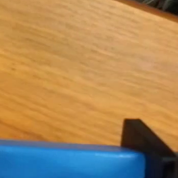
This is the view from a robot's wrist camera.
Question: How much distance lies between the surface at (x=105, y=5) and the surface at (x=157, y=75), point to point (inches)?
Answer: They're about 2.0in apart.

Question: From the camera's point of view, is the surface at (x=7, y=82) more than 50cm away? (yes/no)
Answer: no

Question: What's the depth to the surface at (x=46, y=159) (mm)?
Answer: Depth: 139mm.

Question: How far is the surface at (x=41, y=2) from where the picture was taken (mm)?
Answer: The camera is 221mm from the surface at (x=41, y=2).

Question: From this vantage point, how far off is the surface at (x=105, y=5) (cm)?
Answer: Looks like 23.0cm.

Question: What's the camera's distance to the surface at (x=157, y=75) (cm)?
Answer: Looks like 23.7cm.

